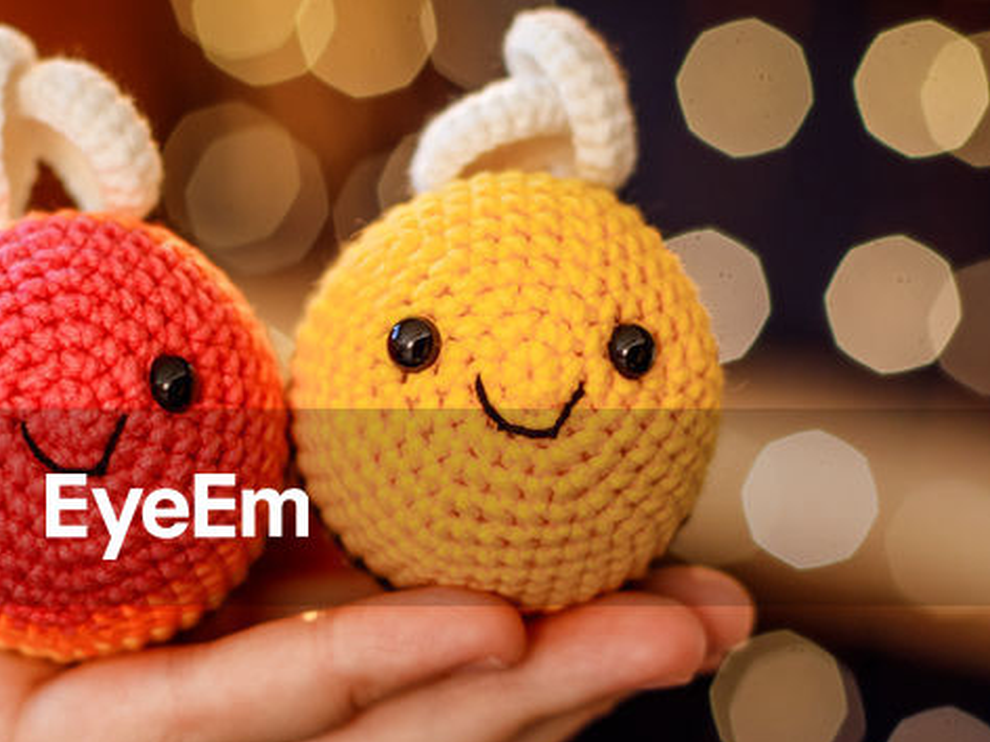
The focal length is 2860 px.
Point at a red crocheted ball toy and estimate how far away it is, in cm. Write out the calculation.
Position in the image: (66, 378)
Edge pixels: (7, 30), (82, 657)
Apparent size = √((82 − 7)² + (657 − 30)²) = 631 px
Actual size ≈ 8.8 cm
Distance from the camera = focal length × actual size ÷ apparent size = 2860 × 8.8 ÷ 631 = 39.9 cm
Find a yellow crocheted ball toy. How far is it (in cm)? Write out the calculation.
Position in the image: (510, 355)
Edge pixels: (485, 590), (554, 11)
Apparent size = √((554 − 485)² + (590 − 11)²) = 583 px
Actual size ≈ 8.2 cm
Distance from the camera = focal length × actual size ÷ apparent size = 2860 × 8.2 ÷ 583 = 40.2 cm
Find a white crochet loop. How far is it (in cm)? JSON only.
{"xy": [36, 131], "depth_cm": 41.9}
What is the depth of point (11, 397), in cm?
38.8
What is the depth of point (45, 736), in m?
0.40
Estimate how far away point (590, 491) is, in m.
0.40
